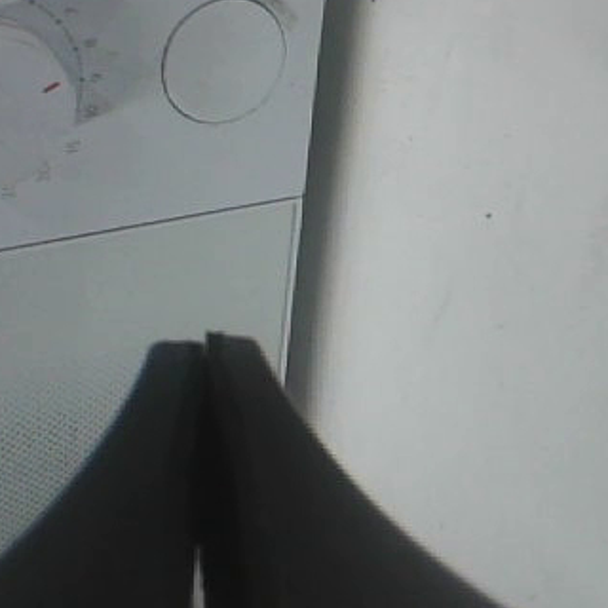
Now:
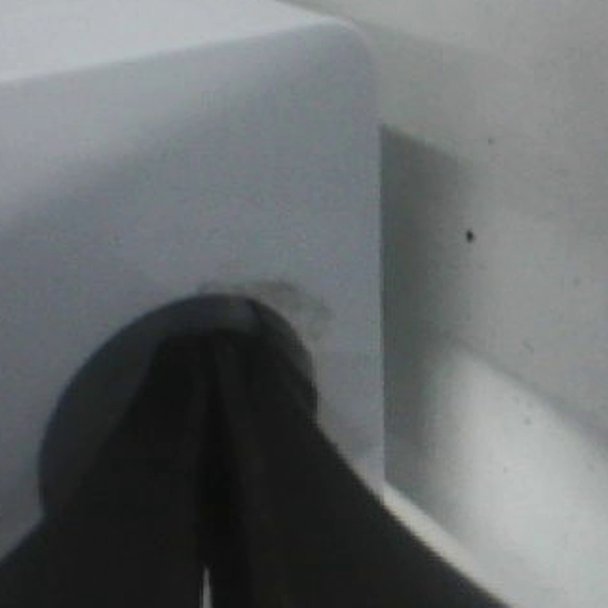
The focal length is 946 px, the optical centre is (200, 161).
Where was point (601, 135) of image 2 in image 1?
out of view
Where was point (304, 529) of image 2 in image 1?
on the gripper
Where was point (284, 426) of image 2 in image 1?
on the gripper
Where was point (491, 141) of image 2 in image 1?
out of view
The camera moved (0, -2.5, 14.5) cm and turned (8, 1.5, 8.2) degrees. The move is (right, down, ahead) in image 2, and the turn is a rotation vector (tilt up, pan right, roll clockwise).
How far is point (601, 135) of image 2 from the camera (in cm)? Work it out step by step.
Same point in image 1: out of view, so can't triangulate
Depth by eye ≈ 11.1 cm
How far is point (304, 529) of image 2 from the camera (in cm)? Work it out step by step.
Same point in image 1: it moves with the camera, so can't triangulate
Depth by eye ≈ 7.5 cm
